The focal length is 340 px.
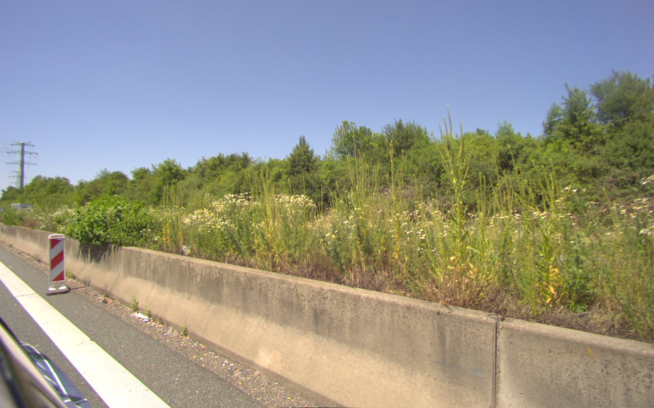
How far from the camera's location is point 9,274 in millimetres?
7807

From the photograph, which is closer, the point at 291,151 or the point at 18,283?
the point at 18,283

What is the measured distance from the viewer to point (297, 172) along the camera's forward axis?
39226 millimetres

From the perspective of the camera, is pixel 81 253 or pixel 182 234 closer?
pixel 182 234

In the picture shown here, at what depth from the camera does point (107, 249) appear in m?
6.37

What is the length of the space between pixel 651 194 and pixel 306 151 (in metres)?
38.9

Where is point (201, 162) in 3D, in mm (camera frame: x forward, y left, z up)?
(56785, 20202, 6595)

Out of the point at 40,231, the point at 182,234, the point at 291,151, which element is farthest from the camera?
the point at 291,151

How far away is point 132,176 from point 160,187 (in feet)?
64.9

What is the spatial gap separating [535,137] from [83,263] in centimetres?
2988

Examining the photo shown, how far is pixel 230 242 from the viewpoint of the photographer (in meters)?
5.15

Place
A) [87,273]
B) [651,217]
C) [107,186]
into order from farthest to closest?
[107,186]
[87,273]
[651,217]

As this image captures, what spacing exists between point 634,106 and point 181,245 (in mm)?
29289

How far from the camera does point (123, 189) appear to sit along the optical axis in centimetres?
7824

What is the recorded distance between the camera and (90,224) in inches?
259

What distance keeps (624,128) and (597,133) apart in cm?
182

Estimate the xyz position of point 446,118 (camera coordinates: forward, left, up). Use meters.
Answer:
(2.54, -0.93, 0.62)

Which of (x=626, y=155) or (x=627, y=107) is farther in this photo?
(x=627, y=107)

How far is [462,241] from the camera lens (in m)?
2.86

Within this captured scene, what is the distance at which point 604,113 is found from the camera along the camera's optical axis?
2637 centimetres

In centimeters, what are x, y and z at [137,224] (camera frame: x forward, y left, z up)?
(636, 345, -39)

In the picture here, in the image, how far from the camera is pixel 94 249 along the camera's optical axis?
6.86 metres

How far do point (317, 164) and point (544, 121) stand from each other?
73.2 feet
